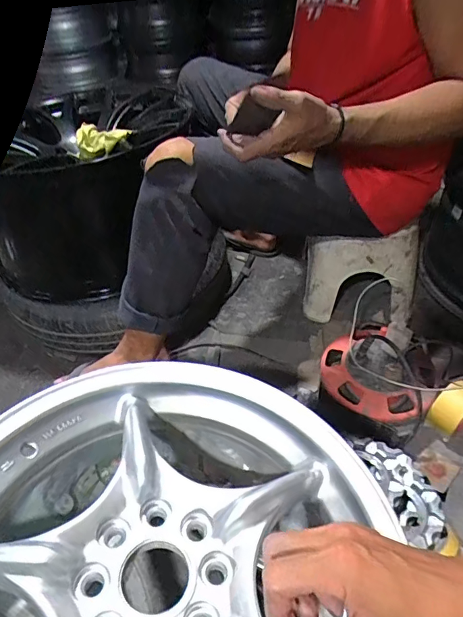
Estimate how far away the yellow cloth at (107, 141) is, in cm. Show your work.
Edge pixels: (75, 133), (131, 133)
Physical size ~ 11.0 cm
Size in the image = 131 - 75 = 56 px
Focal length ~ 440 px
Depth = focal length * physical size / size in the image = 440 * 11.0 / 56 = 86.4 cm
